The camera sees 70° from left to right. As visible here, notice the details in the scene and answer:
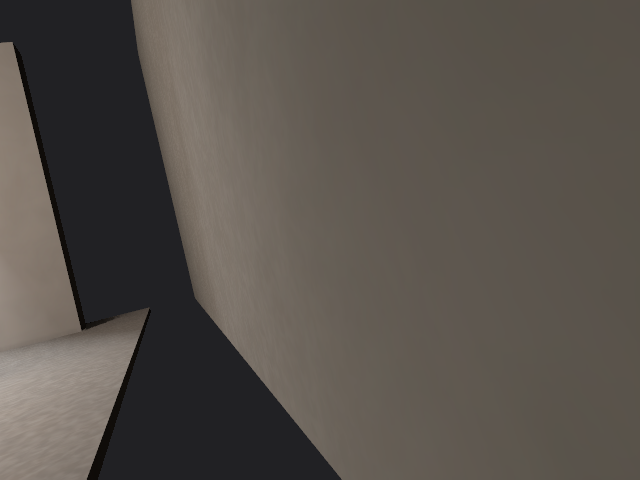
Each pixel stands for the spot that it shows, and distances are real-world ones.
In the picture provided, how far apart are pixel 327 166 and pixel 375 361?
250 millimetres

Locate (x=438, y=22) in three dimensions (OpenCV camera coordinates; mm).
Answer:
(83, -153, 324)

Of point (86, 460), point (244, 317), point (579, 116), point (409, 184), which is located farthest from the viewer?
point (244, 317)

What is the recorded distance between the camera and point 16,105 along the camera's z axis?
14.150ft

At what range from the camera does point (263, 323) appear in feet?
4.207

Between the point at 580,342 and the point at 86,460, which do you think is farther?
the point at 86,460

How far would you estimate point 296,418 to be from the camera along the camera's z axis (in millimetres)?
1135

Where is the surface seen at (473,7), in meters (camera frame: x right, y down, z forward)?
(0.097, -0.146, 0.290)

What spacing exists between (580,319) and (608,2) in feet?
0.541

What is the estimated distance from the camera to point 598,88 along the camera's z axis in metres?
0.225

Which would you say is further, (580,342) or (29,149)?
(29,149)

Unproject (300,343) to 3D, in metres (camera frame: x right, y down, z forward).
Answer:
(-0.039, 0.207, 0.923)

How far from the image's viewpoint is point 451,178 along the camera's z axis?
0.349m

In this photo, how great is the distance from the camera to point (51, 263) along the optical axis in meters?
4.344

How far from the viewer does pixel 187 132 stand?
6.762 feet

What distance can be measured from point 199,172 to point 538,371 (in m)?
1.819

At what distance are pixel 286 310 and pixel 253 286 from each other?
1.143 feet

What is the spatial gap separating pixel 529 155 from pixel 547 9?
0.078 m

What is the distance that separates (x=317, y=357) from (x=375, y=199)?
0.435 metres

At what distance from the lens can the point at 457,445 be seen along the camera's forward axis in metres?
0.428

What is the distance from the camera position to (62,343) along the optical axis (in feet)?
12.451

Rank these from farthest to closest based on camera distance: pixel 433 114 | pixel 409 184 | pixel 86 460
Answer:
1. pixel 86 460
2. pixel 409 184
3. pixel 433 114

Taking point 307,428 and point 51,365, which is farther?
point 51,365
